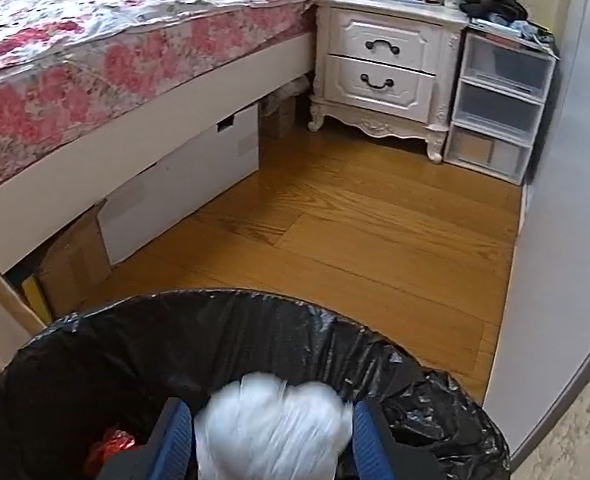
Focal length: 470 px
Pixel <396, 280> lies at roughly 116.4 cm from the camera.
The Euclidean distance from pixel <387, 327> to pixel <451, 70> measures 98.2 cm.
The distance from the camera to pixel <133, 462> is 8.1 cm.
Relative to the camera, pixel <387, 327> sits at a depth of 103.4 cm.
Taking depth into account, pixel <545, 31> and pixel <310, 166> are 105.1 cm apart.
